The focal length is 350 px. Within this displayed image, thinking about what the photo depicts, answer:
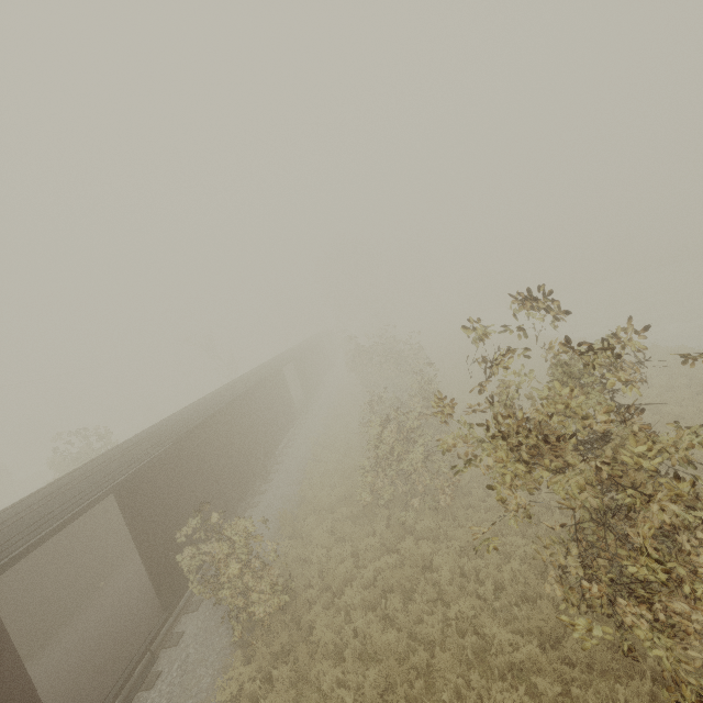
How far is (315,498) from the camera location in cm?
1547

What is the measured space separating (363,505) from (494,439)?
9207 mm

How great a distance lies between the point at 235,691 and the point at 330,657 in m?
2.13

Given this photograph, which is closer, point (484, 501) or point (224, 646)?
point (224, 646)

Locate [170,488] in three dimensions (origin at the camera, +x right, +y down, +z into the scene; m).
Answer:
(-5.21, 3.94, 10.13)

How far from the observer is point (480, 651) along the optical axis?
24.4 feet

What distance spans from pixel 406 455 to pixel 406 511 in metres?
1.93

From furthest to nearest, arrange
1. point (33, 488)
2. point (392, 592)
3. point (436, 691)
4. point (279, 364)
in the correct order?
point (33, 488) > point (279, 364) > point (392, 592) > point (436, 691)

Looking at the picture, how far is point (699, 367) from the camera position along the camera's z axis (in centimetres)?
1598

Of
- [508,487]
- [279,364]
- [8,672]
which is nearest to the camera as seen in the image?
[508,487]

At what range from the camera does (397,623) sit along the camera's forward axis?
8.68m

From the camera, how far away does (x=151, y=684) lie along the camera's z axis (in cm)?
825

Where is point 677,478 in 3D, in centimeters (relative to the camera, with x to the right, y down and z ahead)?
(368, 144, 398)

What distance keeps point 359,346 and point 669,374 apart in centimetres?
1745

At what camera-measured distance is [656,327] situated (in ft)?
83.5

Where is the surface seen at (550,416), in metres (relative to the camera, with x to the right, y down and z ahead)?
(2.77, 0.91, 4.88)

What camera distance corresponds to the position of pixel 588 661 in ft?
21.4

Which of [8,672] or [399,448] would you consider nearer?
[8,672]

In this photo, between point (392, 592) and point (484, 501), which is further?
point (484, 501)
